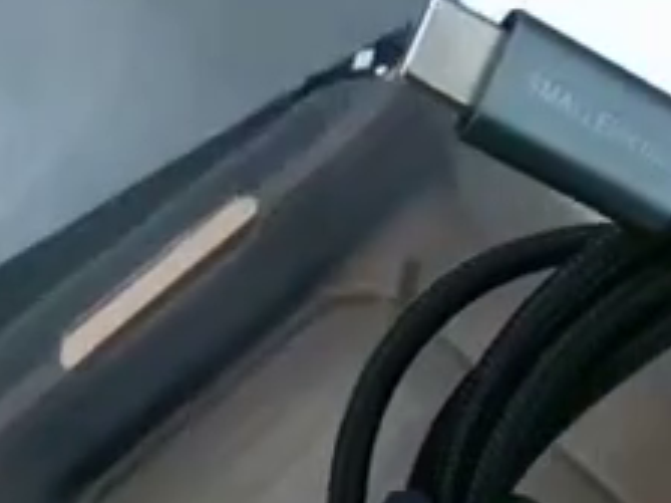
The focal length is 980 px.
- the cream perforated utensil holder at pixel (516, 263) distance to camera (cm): not visible
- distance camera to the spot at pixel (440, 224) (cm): 27
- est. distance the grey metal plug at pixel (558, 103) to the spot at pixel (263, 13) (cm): 128
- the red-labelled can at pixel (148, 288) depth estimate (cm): red-labelled can not visible
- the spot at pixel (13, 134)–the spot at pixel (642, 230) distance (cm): 125
